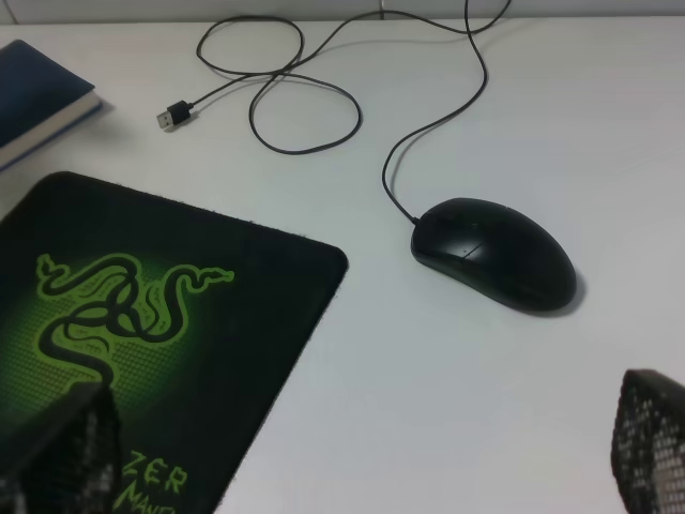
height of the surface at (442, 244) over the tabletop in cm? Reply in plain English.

The surface at (442, 244) is 2.6 centimetres above the tabletop.

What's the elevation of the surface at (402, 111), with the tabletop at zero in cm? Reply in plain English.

The surface at (402, 111) is 0.0 centimetres above the tabletop.

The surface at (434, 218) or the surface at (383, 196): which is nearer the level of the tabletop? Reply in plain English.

Of the surface at (434, 218) and the surface at (383, 196), the surface at (383, 196) is lower.

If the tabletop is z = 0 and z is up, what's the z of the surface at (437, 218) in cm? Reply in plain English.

Relative to the tabletop, the height of the surface at (437, 218) is 2.6 centimetres.

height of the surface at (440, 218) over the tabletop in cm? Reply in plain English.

Measured up from the tabletop, the surface at (440, 218) is at 2.7 centimetres.

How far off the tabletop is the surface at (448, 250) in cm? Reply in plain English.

The surface at (448, 250) is 2.6 centimetres above the tabletop.

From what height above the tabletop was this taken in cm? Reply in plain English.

The lens's height over the tabletop is 36.2 centimetres.

